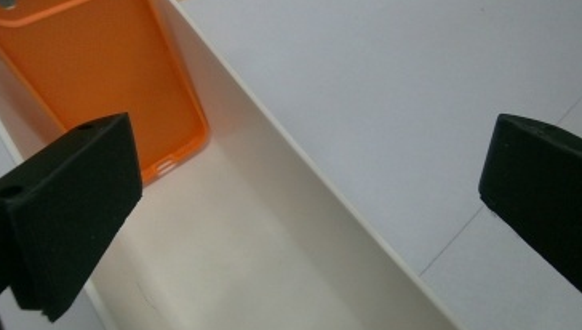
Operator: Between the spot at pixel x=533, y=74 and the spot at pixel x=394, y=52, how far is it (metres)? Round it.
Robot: ~0.13 m
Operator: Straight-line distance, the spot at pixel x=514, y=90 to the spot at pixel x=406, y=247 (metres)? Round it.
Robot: ~0.19 m
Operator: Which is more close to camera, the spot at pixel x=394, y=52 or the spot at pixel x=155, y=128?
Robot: the spot at pixel x=155, y=128
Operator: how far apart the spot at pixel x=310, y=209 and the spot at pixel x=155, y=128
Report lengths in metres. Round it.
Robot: ~0.12 m
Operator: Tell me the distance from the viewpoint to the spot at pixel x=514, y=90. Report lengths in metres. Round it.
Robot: ~0.31 m
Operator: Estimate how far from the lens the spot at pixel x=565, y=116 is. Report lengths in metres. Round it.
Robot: ~0.30 m
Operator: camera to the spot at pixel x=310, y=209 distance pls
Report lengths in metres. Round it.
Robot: ~0.18 m
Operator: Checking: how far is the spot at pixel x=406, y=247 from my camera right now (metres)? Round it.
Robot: ~0.23 m
